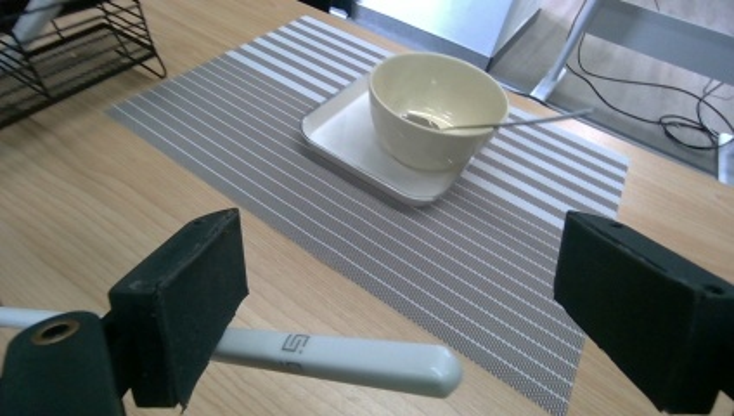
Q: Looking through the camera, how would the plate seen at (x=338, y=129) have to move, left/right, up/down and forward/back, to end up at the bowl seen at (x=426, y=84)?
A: 0.086 m to the right, then 0.043 m up, then 0.005 m back
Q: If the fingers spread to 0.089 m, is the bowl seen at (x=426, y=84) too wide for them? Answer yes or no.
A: yes
